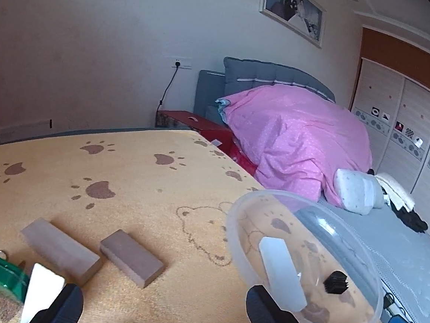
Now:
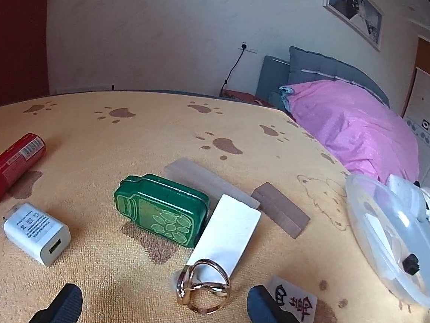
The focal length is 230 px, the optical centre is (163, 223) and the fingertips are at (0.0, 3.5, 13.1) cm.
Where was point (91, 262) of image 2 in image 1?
out of view
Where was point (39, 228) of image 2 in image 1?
out of view
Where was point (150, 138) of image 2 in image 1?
[29, 196]
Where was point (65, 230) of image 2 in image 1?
out of view
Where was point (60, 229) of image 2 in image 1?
out of view
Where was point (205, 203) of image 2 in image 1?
[18, 277]
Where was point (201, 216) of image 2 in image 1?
[18, 287]
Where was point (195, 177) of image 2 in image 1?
[43, 239]
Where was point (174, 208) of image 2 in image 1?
out of view
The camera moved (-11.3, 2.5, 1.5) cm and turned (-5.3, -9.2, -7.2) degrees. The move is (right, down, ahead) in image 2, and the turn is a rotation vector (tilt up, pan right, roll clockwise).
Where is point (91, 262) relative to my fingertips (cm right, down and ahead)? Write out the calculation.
Same point in image 1: out of view, so can't triangulate
Depth ≈ 15.2 cm
Right of the camera ≈ -5.0 cm
Down from the camera ≈ 2.7 cm
Offset = (right, down, depth) - fingertips = (-5.0, 2.7, 15.2) - (0.0, 3.5, 13.1) = (-5.0, -0.8, 2.1) cm
Is that point where the fingertips would close? no
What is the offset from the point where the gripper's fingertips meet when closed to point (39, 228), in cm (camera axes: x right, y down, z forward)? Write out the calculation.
Same point in image 1: out of view, so can't triangulate
Depth ≈ 13.9 cm
Right of the camera ≈ -8.3 cm
Down from the camera ≈ 0.4 cm
Offset = (right, down, depth) - fingertips = (-8.3, 0.4, 13.9) - (0.0, 3.5, 13.1) = (-8.3, -3.1, 0.8) cm
Is that point where the fingertips would close? no
